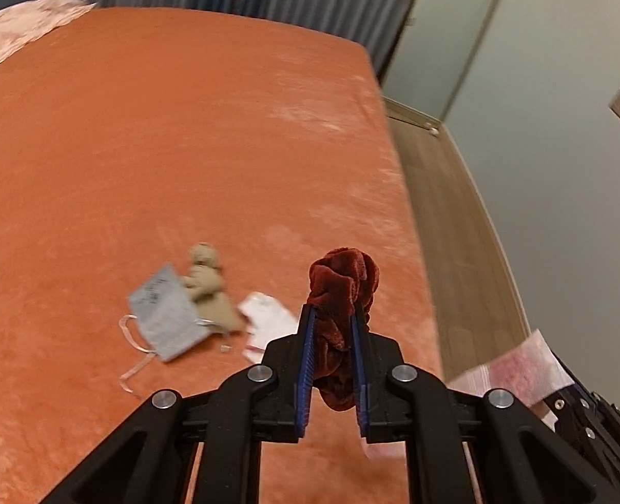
Which object, the dark red velvet scrunchie located at (x=344, y=288) or the grey drawstring pouch located at (x=167, y=311), has more distance to the camera? Answer in JSON.
Answer:
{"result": "grey drawstring pouch"}
How far from the camera would you say the tan cloth pouch located at (x=210, y=290) is, in cm? Answer in JSON.
Answer:
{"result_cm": 35.2}
In this image, is the white cloth located at (x=269, y=316) over 66 cm away from the camera? Answer in JSON.
Answer:
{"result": false}
